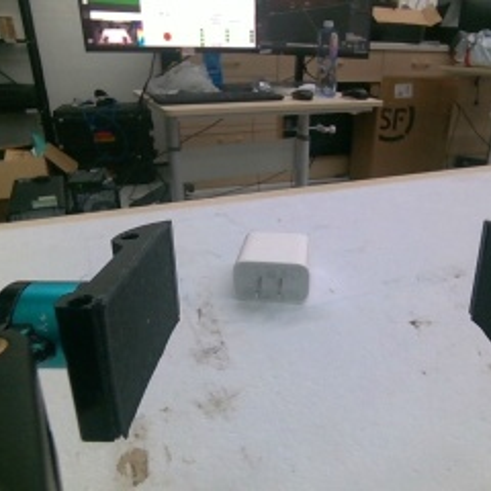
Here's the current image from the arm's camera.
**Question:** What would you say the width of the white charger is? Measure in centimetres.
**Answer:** 4.5

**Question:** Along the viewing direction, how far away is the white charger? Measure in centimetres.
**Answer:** 26.7

